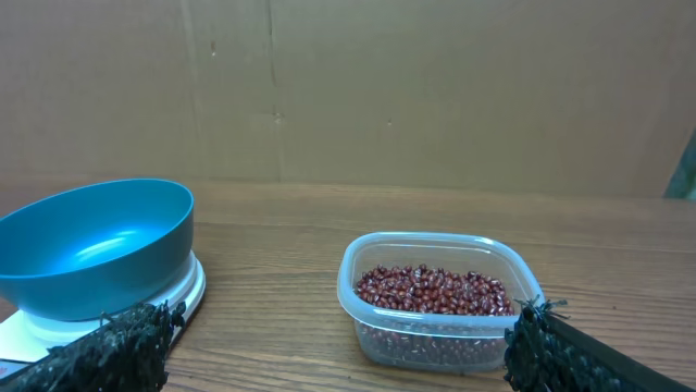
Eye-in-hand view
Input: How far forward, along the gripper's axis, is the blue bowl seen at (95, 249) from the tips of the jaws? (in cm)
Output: 24.0
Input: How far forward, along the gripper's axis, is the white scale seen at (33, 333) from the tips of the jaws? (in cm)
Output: 13.9
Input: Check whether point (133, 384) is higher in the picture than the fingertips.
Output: no
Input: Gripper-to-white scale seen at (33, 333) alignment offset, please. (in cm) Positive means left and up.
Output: [+25.6, -15.2]
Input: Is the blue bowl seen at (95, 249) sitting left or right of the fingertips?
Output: left
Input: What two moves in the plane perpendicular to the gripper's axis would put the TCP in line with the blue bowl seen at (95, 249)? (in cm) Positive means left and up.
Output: [+26.7, -13.7]
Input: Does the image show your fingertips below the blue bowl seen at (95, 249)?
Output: yes
